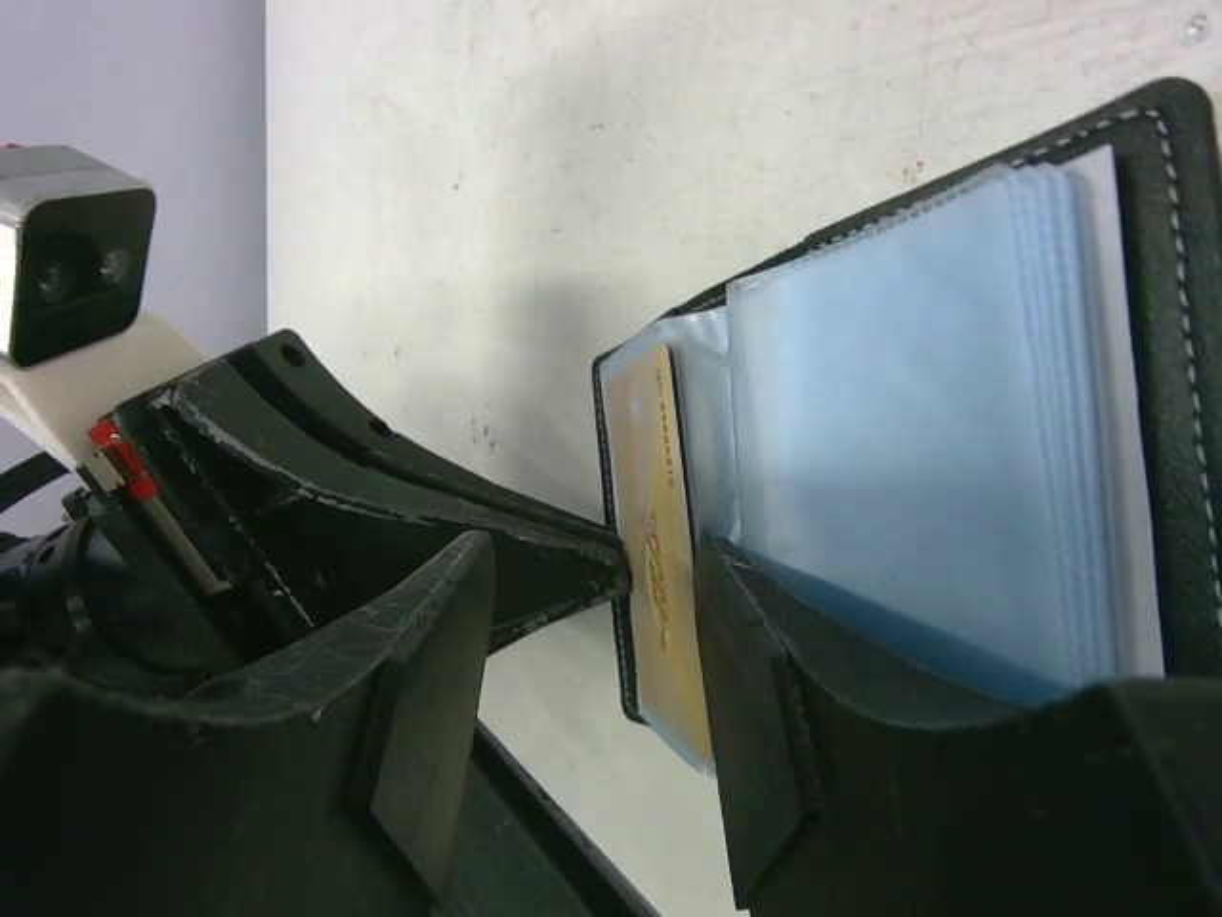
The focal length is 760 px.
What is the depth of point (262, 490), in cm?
18.7
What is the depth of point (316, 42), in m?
0.489
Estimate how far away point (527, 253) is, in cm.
25.7
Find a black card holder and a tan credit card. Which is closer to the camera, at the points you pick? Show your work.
Black card holder: at (1159, 132), depth ≈ 9.7 cm
Tan credit card: at (638, 396), depth ≈ 17.3 cm
Compare the depths: 9.7 < 17.3
Answer: black card holder
